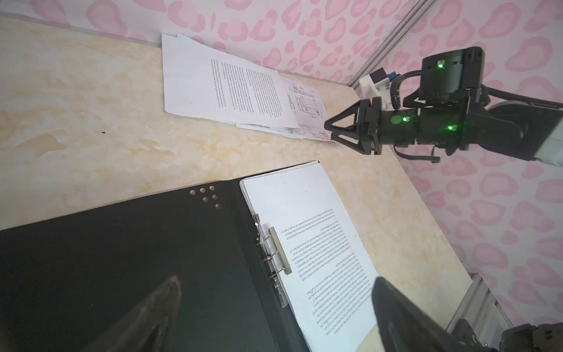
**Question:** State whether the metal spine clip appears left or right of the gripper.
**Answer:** Left.

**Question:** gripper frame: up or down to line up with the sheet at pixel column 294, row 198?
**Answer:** Down.

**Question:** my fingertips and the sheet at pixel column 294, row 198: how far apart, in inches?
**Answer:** 11.5 in.

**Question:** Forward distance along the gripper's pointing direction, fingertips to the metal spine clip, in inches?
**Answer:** 6.8 in.

